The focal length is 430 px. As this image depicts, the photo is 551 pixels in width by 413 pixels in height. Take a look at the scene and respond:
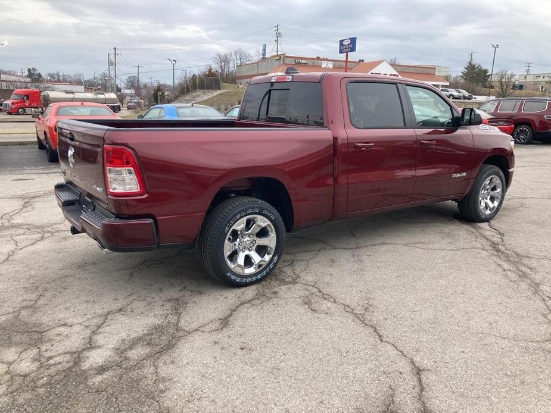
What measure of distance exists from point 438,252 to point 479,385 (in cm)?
237

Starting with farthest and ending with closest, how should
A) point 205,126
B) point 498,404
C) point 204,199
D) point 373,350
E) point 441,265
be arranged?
1. point 205,126
2. point 441,265
3. point 204,199
4. point 373,350
5. point 498,404

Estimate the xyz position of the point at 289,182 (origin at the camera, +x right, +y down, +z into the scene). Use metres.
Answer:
(0.13, -0.22, 3.87)

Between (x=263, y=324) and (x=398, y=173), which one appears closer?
(x=263, y=324)

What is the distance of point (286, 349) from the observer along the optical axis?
9.48 feet

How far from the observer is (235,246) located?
3.69m

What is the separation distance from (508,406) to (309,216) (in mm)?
2240

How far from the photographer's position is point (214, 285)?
12.7 ft

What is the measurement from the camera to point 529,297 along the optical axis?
12.0ft

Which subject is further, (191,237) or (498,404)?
(191,237)

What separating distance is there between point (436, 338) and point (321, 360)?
872 millimetres

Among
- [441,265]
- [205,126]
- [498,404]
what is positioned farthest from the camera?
[205,126]

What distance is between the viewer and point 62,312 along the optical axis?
335cm

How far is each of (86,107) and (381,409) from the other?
10.9 metres

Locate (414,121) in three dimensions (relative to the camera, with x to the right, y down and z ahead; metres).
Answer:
(1.55, -0.95, 4.81)

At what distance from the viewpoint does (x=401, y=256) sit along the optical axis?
461 cm

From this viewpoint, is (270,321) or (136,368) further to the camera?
(270,321)

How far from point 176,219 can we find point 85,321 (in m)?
1.00

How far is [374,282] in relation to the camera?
13.0 feet

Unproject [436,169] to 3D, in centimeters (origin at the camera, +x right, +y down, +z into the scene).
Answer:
(188, -43, 504)

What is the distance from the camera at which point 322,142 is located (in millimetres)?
4004

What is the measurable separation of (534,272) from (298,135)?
105 inches

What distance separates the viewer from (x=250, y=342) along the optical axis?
297cm
